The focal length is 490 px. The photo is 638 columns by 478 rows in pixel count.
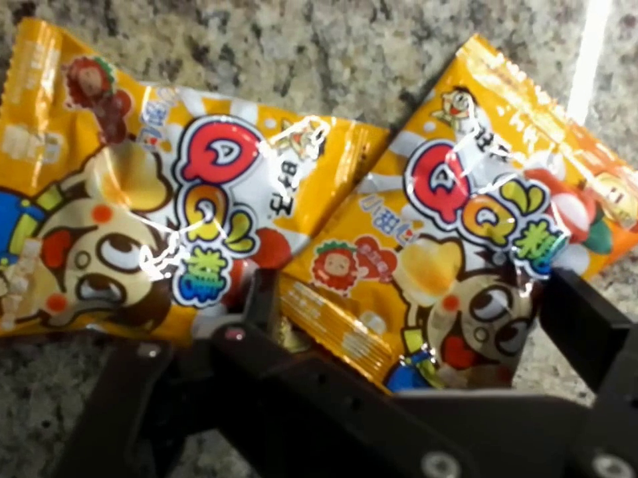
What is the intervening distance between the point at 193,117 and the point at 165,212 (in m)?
0.03

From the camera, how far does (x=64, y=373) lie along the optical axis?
0.16 meters

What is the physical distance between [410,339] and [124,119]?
107 mm

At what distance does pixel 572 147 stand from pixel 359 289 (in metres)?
0.08

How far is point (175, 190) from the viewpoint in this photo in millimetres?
144

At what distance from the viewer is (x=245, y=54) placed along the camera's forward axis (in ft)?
0.54

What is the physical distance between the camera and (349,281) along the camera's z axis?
152 mm

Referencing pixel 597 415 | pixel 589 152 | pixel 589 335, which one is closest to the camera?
pixel 597 415

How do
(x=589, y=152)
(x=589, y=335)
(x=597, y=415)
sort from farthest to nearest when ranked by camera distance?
(x=589, y=152)
(x=589, y=335)
(x=597, y=415)

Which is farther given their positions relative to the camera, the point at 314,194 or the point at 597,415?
the point at 314,194

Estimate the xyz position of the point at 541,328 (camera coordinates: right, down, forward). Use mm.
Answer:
(79, 32, 174)

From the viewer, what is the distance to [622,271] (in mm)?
175

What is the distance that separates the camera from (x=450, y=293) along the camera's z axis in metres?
0.15

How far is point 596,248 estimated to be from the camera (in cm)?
15.1

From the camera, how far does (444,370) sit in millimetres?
152

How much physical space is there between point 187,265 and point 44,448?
82mm

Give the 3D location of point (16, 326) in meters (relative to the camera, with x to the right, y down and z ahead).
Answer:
(-0.085, 0.025, 0.139)

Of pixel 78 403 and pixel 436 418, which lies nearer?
pixel 436 418

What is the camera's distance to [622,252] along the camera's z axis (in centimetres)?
15.2

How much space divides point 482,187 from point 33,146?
132 mm

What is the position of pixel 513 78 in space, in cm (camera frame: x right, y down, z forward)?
(6.2, -5.2, 15.6)

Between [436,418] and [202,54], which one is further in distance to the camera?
[202,54]

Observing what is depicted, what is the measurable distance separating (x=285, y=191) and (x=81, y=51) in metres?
0.07
